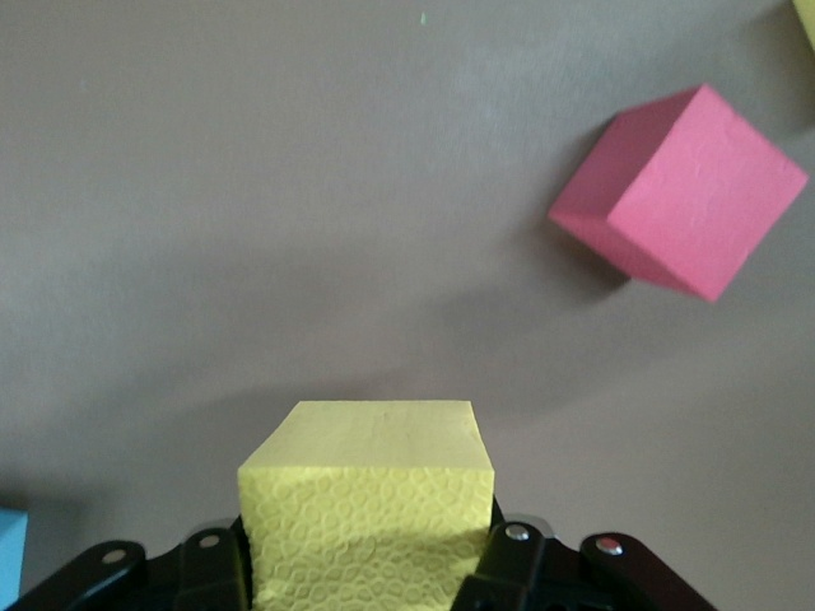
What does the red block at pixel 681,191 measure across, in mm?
82 millimetres
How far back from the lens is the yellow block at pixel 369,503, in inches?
4.5 inches
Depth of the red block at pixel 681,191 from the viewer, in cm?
18.7 centimetres
